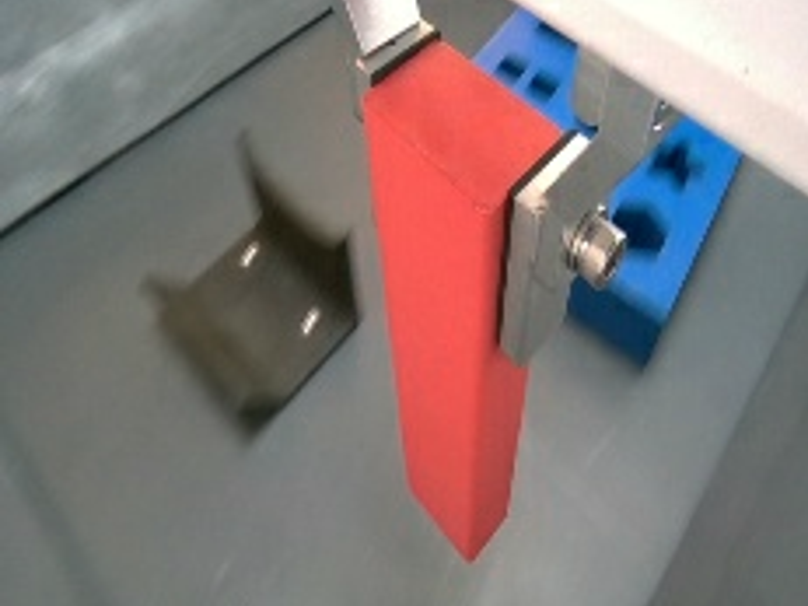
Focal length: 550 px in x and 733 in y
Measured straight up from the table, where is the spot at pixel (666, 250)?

Approximately 50 mm

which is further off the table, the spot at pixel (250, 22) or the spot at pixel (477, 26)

The spot at pixel (250, 22)

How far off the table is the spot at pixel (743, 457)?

Approximately 19 mm

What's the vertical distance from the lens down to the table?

Approximately 339 mm

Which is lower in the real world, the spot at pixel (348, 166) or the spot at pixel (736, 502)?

The spot at pixel (348, 166)

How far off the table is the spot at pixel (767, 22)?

Approximately 304 mm

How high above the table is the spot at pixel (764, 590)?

Approximately 55 mm

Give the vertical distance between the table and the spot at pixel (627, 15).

Approximately 298 mm

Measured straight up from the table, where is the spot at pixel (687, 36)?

Approximately 299 mm

